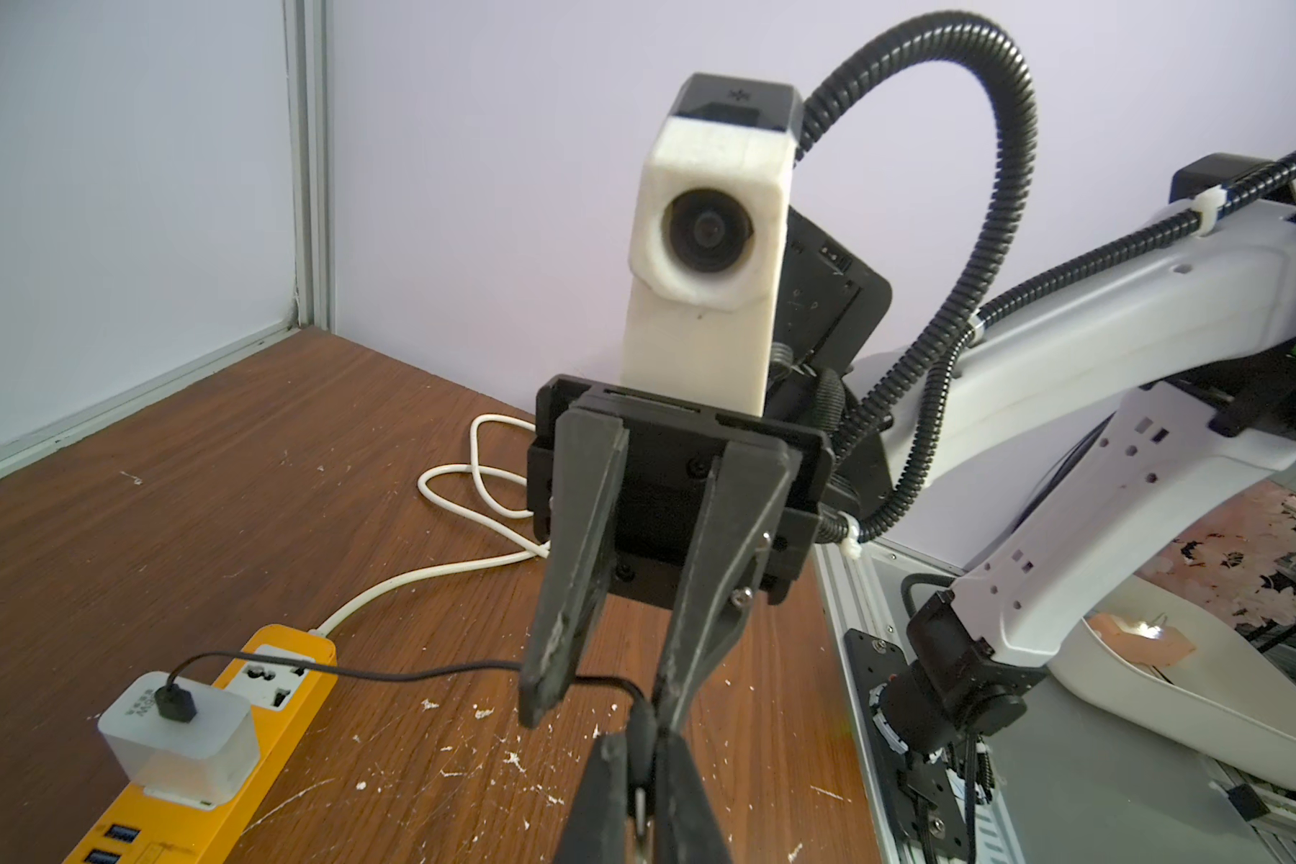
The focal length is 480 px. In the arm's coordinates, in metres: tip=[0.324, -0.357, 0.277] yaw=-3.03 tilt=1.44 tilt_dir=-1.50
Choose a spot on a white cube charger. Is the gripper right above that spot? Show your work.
White cube charger: pixel (178, 736)
Spot straight below the gripper: (634, 744)
Error right in the image ≈ -0.162 m
Error up in the image ≈ 0.065 m
Image right, in the arm's axes = (cos(yaw), sin(yaw)) = (cos(-3.03), sin(-3.03)) = (-0.994, -0.111)
Image up, in the arm's axes = (-sin(yaw), cos(yaw)) = (0.111, -0.994)
Move = error right · image right + error up · image up = -0.162 · (-0.994, -0.111) + 0.065 · (0.111, -0.994) = (0.168, -0.047) m
Goal = tip + move = (0.324, -0.357) + (0.168, -0.047) = (0.492, -0.404) m
Length of the move = √(0.168² + (-0.047)²) = 0.174 m
Lined up (within 0.02 m)? 0.174 ≥ 0.02, so no
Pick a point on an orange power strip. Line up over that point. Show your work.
Orange power strip: pixel (181, 826)
Spot straight below the gripper: (634, 744)
Error right in the image ≈ -0.160 m
Error up in the image ≈ 0.050 m, after correcting for the viewing angle (in raw pixels, the point is below the landing spot)
Image right, in the arm's axes = (cos(yaw), sin(yaw)) = (cos(-3.03), sin(-3.03)) = (-0.994, -0.111)
Image up, in the arm's axes = (-sin(yaw), cos(yaw)) = (0.111, -0.994)
Move = error right · image right + error up · image up = -0.160 · (-0.994, -0.111) + 0.050 · (0.111, -0.994) = (0.165, -0.032) m
Goal = tip + move = (0.324, -0.357) + (0.165, -0.032) = (0.489, -0.389) m
Length of the move = √(0.165² + (-0.032)²) = 0.168 m
Lined up before moving (within 0.02 m)? 0.168 ≥ 0.02, so no
